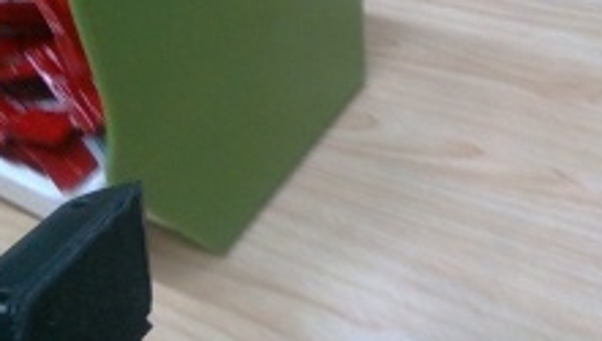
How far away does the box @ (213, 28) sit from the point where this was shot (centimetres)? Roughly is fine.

18

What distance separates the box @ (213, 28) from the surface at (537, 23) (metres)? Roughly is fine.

0.21

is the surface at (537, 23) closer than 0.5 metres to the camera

Yes

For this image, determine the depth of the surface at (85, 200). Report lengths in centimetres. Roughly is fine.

9

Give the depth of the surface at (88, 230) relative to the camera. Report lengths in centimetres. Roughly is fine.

8

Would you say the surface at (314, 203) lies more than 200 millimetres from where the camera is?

Yes

